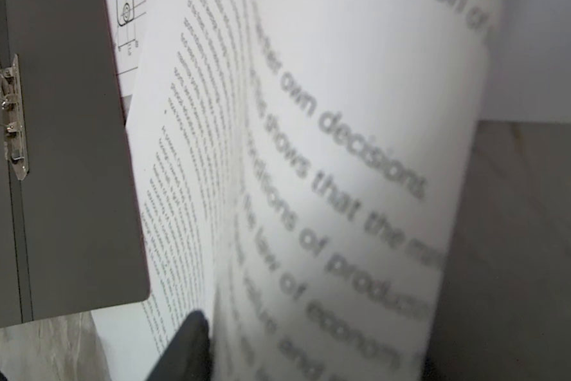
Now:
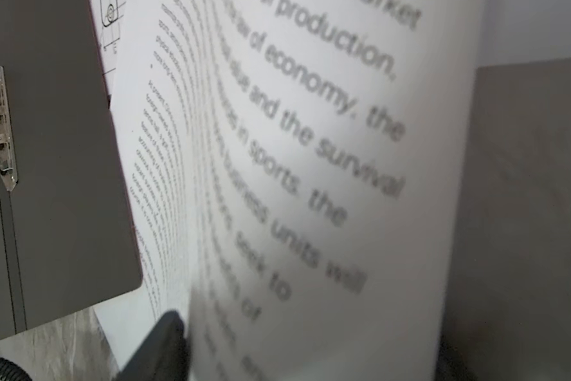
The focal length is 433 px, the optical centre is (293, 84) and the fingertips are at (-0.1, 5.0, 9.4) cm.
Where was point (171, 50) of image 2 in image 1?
[190, 68]
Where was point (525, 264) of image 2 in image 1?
out of view
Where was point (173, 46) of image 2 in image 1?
[193, 65]
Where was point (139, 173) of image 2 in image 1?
[156, 178]
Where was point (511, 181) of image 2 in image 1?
out of view
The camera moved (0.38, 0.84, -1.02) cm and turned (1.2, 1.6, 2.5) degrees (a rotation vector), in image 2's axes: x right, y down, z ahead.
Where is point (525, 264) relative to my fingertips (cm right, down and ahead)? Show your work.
In image 1: out of view, so can't triangulate
Estimated depth ≈ 7.8 cm
Right of the camera ≈ 4.2 cm
Down from the camera ≈ 3.1 cm
From the fingertips = (right, down, depth) - fingertips = (4.2, 3.1, 7.8) - (-0.1, 5.0, 9.4) = (4.3, -1.9, -1.6) cm
Would the fingertips close on that exact spot? no
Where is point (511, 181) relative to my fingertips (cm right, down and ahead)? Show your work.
In image 1: out of view, so can't triangulate
Estimated depth ≈ 8.0 cm
Right of the camera = (x - centre x) × depth / focal length = (511 - 293) × 8.0 / 433 = 4.0 cm
Down from the camera = (y - centre y) × depth / focal length = (181 - 84) × 8.0 / 433 = 1.8 cm
From the fingertips = (right, down, depth) - fingertips = (4.0, 1.8, 8.0) - (-0.1, 5.0, 9.4) = (4.1, -3.2, -1.4) cm
Would the fingertips close on that exact spot? no
